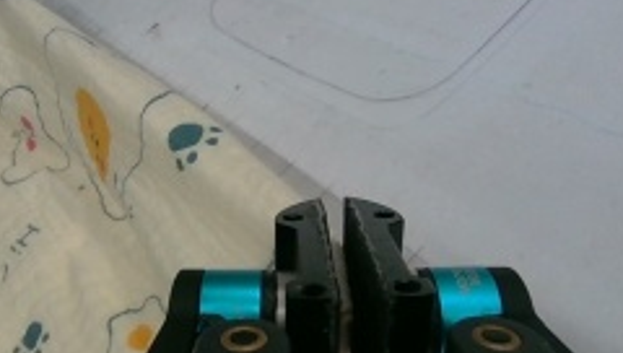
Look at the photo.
camera depth of the cloth at [63, 216]: 225 millimetres.
camera depth of the spot at pixel [619, 58]: 172 millimetres.
camera depth of the spot at pixel [305, 320]: 76 millimetres.
camera depth of the spot at pixel [97, 170]: 224 millimetres.
camera depth of the spot at pixel [11, 79]: 270 millimetres.
camera depth of the spot at pixel [577, 141]: 161 millimetres.
